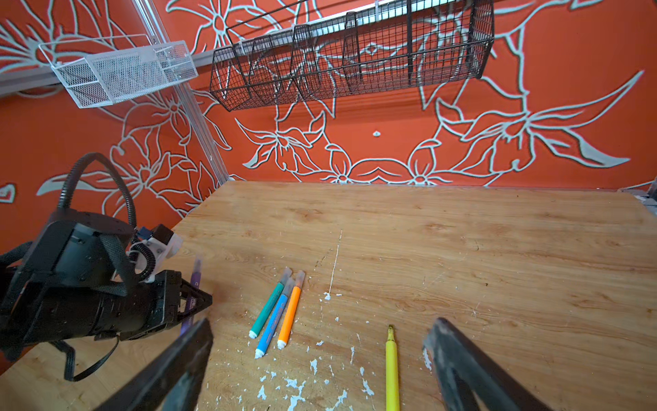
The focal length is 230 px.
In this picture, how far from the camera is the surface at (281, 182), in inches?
32.1 inches.
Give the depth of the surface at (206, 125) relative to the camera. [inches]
33.2 inches.
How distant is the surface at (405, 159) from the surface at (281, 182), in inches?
16.5 inches.
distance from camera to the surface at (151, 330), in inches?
12.1 inches.
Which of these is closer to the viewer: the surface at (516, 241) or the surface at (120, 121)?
The surface at (516, 241).
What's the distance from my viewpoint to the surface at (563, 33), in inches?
16.4 inches.
